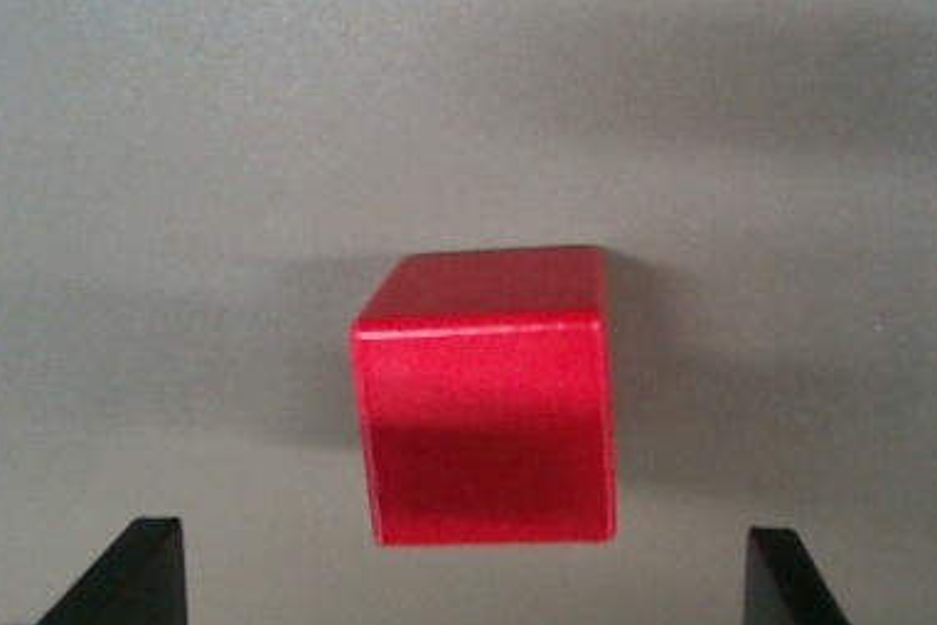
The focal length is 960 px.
Prompt: I'm curious how wide the red block is. (in cm)
Response: 5.0 cm

Prompt: For this image, determine the depth of the red block. (in cm)
Response: 18.9 cm

